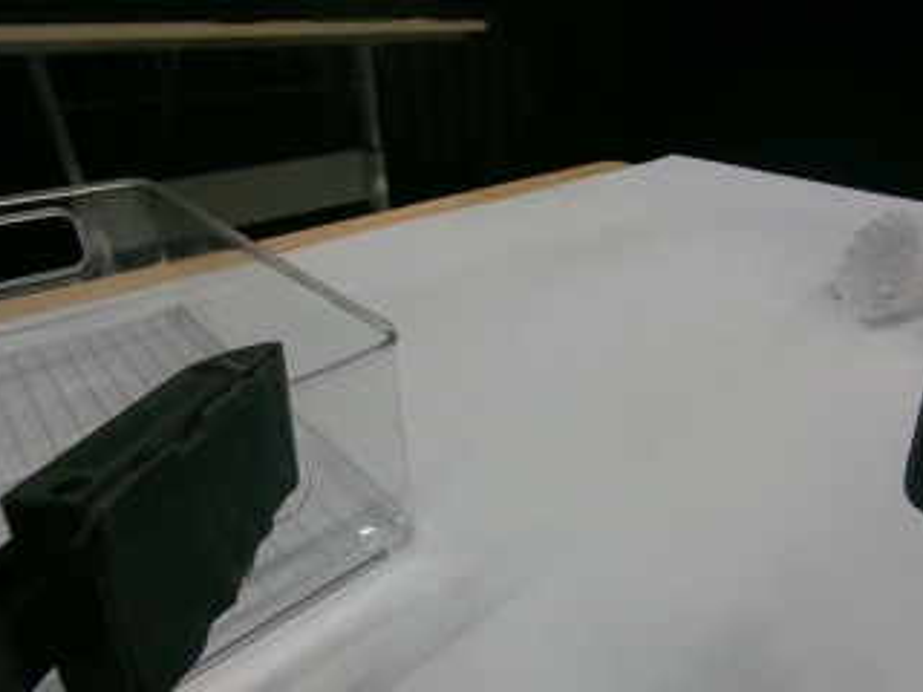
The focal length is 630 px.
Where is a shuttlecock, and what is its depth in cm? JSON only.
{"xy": [901, 275], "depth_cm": 35.8}
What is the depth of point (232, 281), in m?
0.27
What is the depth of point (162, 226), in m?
0.34
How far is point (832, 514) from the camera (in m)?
0.23
